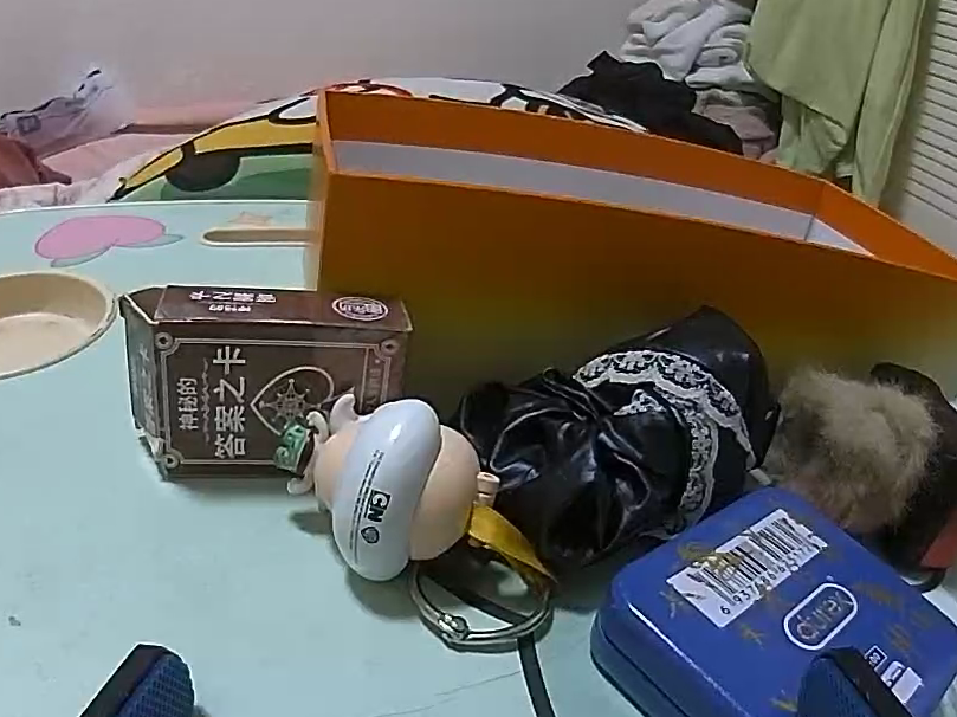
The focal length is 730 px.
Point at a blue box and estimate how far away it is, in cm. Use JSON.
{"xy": [709, 634], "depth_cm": 12.5}
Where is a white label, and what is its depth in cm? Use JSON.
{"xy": [735, 575], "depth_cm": 13.7}
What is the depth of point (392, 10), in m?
1.24
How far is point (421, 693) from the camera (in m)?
0.13
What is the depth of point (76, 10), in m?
1.04
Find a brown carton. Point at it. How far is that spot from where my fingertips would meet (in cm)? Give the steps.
Where the fingertips would meet: at (488, 640), depth ≈ 13.1 cm
Brown carton: at (222, 367), depth ≈ 14.8 cm
Forward = object depth − fingertip depth = 14.8 − 13.1 = 1.7 cm
Right of the fingertips ≈ -5.7 cm
Down from the fingertips ≈ -5.3 cm
Distance = √(forward² + right² + down²) = √(1.7² + (-5.7)² + (-5.3)²) = 8.0 cm
